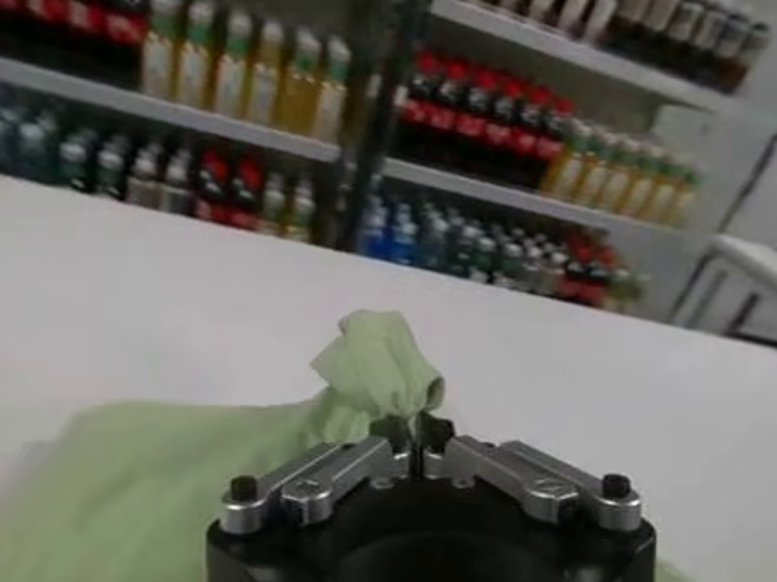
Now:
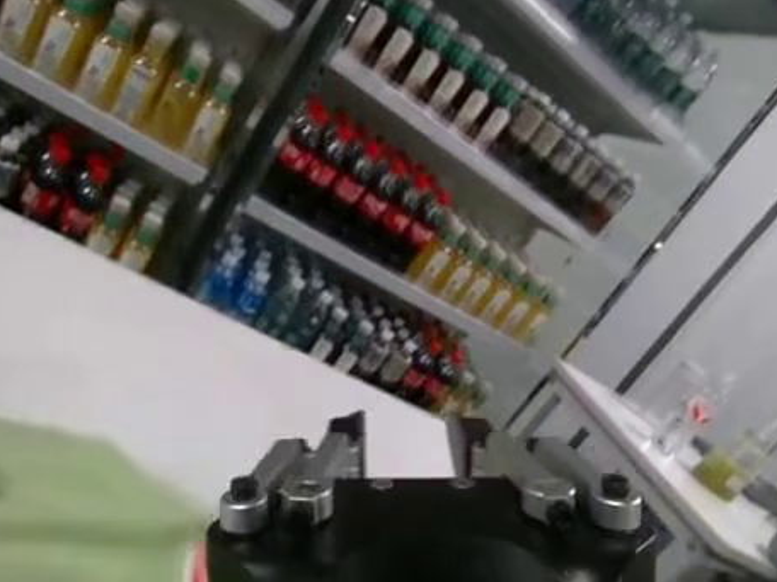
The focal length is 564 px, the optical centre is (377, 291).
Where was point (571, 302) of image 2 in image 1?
[718, 171]
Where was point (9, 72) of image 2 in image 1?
[163, 112]
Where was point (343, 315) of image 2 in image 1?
[488, 244]
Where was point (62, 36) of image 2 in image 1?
[194, 67]
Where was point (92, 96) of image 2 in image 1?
[230, 110]
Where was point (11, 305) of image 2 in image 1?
[304, 307]
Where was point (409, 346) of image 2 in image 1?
[558, 258]
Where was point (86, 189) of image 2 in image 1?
[242, 192]
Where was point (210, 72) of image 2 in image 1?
[322, 55]
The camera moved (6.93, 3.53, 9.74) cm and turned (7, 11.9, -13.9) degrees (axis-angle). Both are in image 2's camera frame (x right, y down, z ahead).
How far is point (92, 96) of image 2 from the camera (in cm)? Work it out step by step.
Match in image 1: (230, 110)
Lens distortion: small
With the camera's turn undone = (230, 110) rotated by (-7, -11.9, 13.9) degrees = (148, 128)
Shift in x = 148 - 92 = 56 px
Pixels from centre = 148 - 377 = -229 px
Depth = (focal length * move right - pixels from centre * move ahead) / shift = (564 * 6.93 - (-229) * 9.74) / 56 = (3908.52 - (-2230.46)) / 56 = 6138.98 / 56 = 109.6 cm
